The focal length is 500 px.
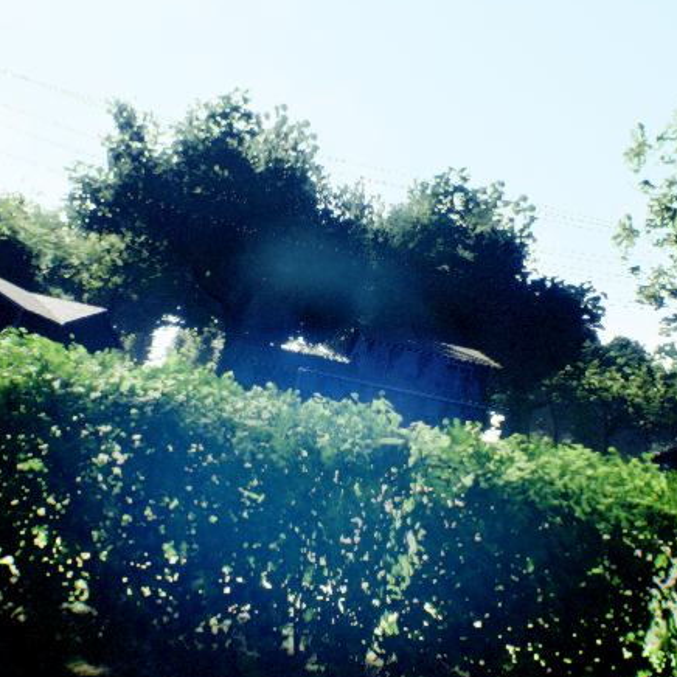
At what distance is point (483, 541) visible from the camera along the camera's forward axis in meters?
3.01

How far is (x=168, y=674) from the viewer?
3.09 meters

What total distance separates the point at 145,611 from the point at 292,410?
1.49 metres

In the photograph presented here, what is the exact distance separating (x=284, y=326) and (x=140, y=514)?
195ft

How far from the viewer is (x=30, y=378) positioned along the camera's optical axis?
300 centimetres

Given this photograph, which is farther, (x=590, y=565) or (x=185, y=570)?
(x=590, y=565)

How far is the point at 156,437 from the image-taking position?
3.04 m

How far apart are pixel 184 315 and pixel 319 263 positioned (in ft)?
84.3

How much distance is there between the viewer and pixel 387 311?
2804 inches

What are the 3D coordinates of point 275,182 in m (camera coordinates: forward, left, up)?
(53.92, 6.91, 17.12)

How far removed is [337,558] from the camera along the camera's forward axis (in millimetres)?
3015

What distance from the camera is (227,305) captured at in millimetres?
60266

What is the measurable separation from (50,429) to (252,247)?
49.4m

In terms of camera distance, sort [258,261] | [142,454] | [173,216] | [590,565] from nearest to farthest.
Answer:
[142,454]
[590,565]
[173,216]
[258,261]

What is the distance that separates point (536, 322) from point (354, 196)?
29.8 metres

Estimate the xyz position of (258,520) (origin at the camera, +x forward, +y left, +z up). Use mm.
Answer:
(3096, 497, -1124)

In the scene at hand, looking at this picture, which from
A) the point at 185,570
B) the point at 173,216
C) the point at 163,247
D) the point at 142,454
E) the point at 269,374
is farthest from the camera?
the point at 163,247

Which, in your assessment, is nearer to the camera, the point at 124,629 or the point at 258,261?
the point at 124,629

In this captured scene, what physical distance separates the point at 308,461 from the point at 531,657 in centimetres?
174

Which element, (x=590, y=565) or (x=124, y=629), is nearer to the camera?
(x=124, y=629)

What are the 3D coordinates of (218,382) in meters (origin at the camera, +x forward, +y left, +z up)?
(3.22, 0.78, -0.28)

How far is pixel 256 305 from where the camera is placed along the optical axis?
57891mm

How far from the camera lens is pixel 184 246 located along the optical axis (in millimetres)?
51431
